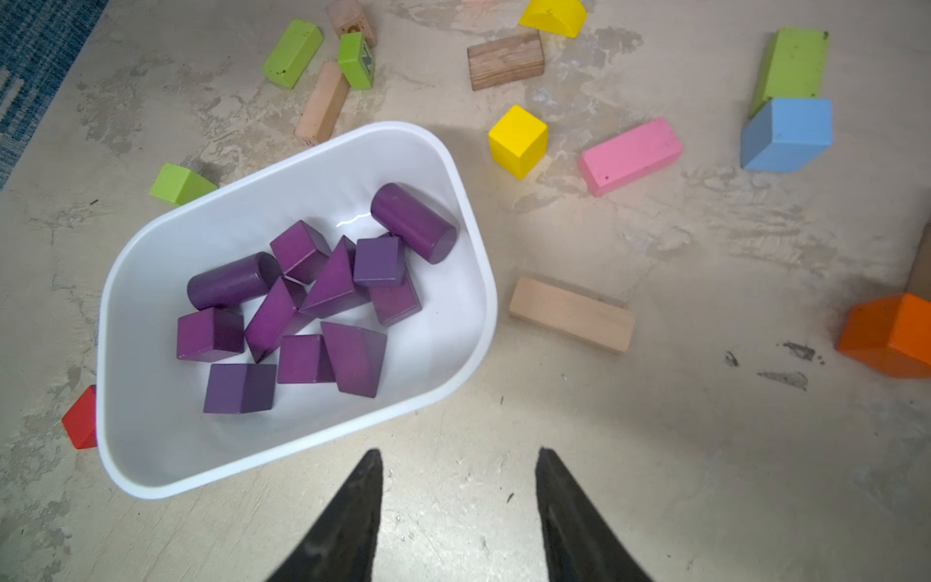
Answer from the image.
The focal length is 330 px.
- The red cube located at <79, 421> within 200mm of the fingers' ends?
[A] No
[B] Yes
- A
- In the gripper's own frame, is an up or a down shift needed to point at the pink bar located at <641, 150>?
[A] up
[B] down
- A
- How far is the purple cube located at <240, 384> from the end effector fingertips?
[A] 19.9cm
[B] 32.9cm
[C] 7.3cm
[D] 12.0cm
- A
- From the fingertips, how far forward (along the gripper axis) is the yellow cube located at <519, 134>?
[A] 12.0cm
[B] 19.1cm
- B
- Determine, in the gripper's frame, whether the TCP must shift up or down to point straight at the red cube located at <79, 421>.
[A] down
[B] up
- A
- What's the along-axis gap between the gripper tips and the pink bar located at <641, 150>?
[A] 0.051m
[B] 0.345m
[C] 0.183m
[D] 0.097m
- C
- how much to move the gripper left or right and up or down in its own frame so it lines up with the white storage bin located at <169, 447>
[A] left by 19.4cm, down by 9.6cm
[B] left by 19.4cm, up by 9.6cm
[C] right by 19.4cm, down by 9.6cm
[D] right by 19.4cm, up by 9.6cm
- A
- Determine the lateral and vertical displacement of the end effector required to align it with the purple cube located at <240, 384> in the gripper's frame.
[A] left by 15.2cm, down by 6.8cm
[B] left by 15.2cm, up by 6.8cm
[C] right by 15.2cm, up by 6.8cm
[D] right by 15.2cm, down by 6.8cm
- A
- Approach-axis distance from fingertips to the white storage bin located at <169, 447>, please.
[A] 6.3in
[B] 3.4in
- B
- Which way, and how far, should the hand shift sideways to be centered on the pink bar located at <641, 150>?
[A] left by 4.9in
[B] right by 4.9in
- B
